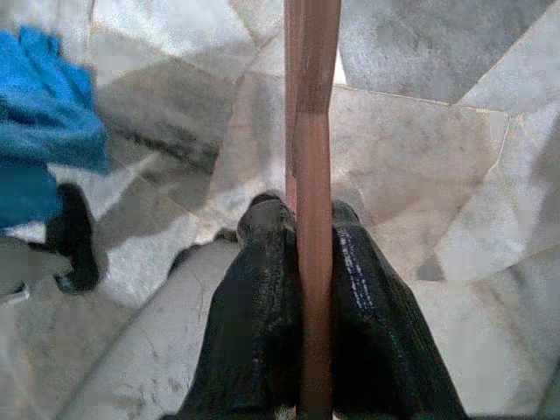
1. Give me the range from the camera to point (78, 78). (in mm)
601
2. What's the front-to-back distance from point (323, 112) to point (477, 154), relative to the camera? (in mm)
577
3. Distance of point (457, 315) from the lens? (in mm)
674
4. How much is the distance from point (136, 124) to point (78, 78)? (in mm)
120
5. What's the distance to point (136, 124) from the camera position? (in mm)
620
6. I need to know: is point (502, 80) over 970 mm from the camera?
no
